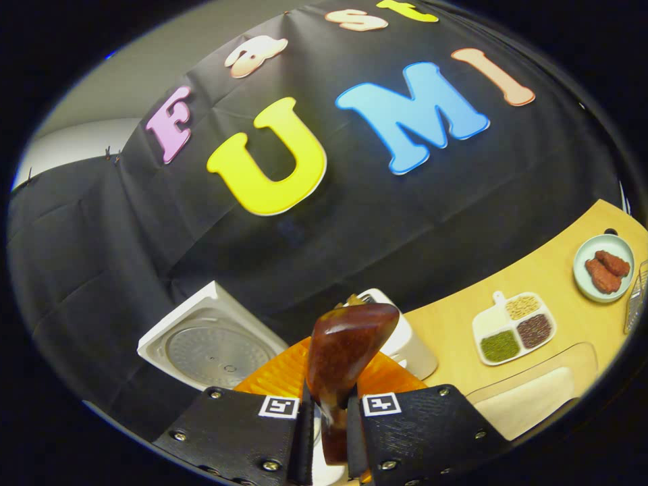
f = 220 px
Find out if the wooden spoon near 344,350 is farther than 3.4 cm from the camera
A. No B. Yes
B.
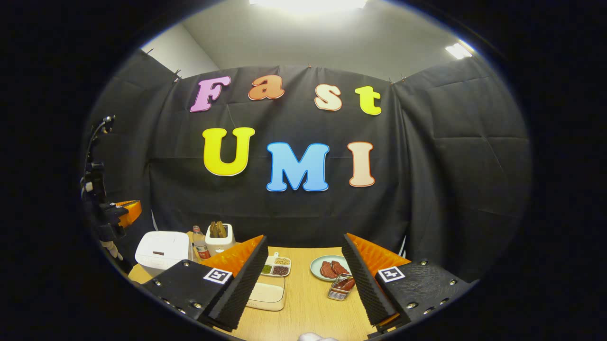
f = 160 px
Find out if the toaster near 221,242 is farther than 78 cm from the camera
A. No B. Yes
A.
